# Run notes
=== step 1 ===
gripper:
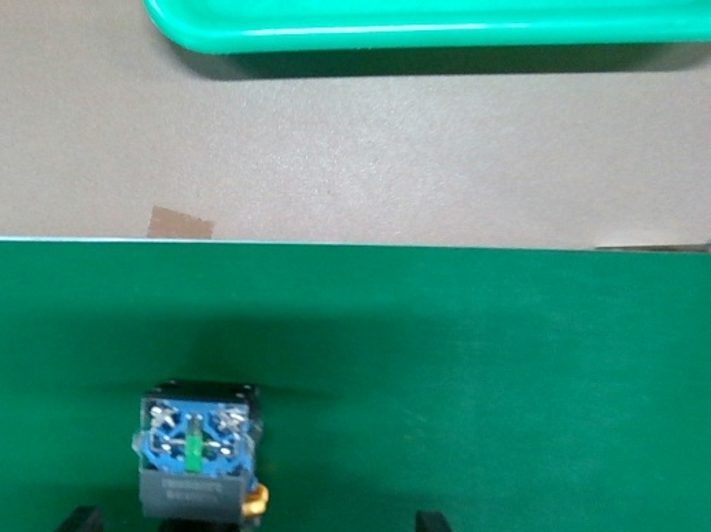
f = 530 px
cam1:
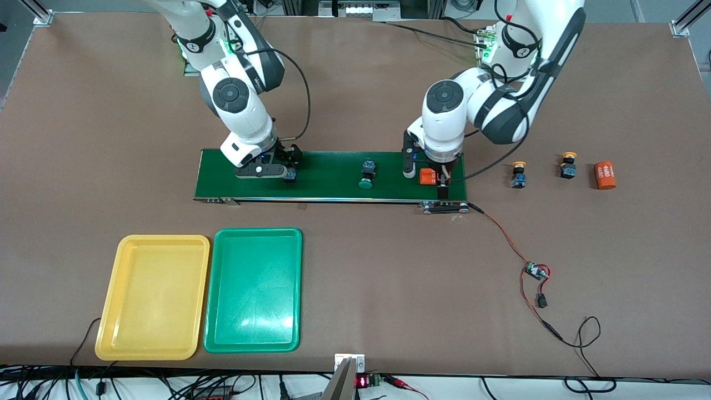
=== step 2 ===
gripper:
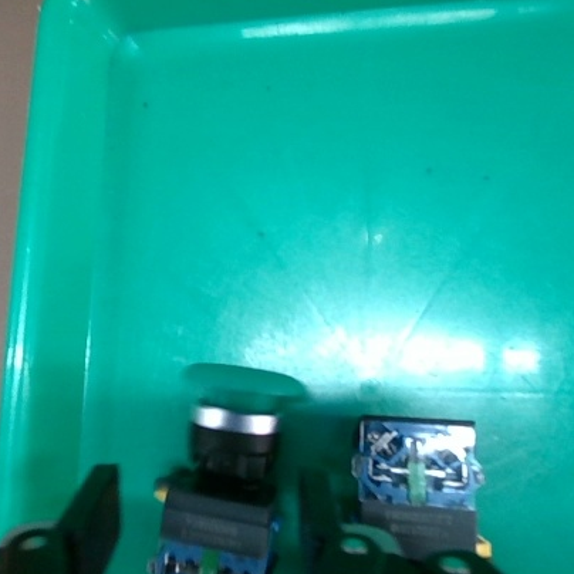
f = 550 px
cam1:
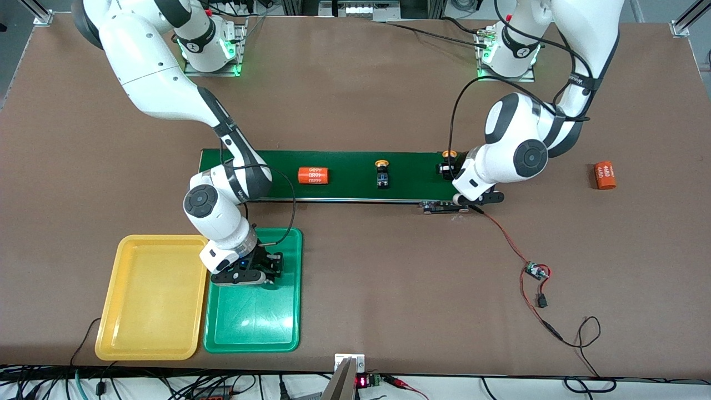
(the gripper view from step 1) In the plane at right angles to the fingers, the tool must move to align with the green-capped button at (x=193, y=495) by 0.8 inches to the left and 0.5 inches up.
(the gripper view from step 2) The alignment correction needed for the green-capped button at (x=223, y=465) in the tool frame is 0.1 inches to the right and 0.3 inches up.
